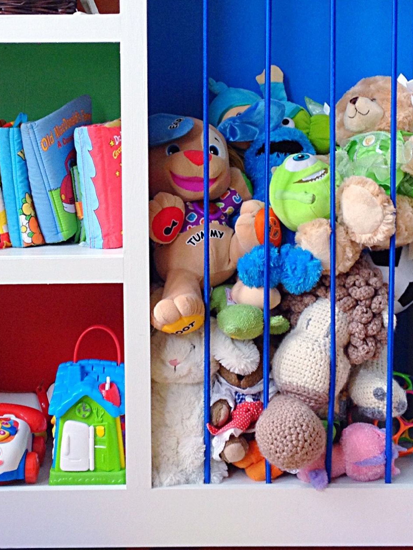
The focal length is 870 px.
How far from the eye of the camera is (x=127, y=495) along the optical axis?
5.02ft

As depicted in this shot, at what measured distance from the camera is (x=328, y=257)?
1.51 meters

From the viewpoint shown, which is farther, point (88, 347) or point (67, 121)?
point (88, 347)

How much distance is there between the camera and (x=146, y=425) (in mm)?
1514

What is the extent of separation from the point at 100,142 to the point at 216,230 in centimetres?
27

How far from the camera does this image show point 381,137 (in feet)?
5.10

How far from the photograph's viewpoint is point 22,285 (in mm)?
1841

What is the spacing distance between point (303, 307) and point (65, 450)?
0.49m

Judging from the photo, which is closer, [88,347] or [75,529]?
[75,529]

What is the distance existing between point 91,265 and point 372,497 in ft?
2.08

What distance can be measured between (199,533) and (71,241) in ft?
1.89

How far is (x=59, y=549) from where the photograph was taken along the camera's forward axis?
1.65 meters

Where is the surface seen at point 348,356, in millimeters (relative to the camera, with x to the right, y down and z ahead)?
(249, 143, 1559)

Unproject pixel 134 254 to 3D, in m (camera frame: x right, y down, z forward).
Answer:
(-0.12, -0.04, 1.47)

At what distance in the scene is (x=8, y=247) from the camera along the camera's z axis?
1.58m

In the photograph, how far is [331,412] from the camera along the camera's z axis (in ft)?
5.04

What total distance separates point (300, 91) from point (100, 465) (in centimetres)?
85

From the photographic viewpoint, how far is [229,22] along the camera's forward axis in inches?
69.2

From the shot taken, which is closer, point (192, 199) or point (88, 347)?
point (192, 199)

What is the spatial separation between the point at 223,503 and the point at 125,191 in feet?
1.87

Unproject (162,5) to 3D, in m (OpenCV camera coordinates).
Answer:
(-0.09, -0.55, 1.75)
